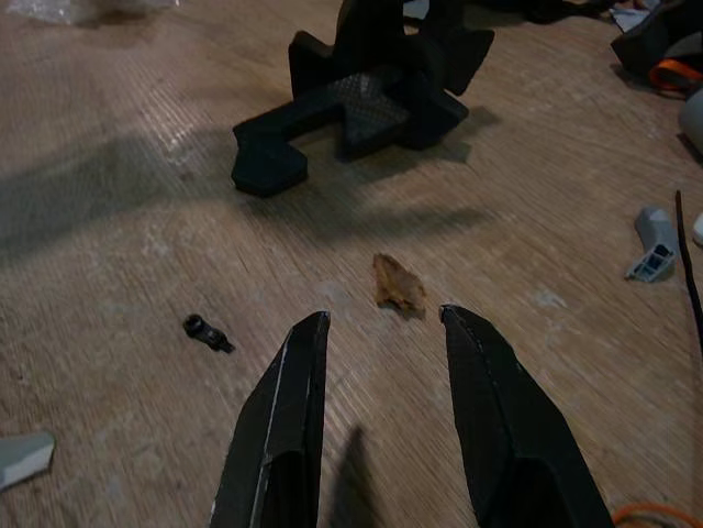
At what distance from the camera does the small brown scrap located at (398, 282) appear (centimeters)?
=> 17.7 cm
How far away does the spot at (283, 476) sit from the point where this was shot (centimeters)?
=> 6.7 cm
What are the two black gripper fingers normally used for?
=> They are used for grasping and holding objects.
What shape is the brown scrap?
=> Irregular, with jagged edges
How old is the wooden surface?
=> I can't tell its age from the photo.
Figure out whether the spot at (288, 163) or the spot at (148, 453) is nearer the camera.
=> the spot at (148, 453)
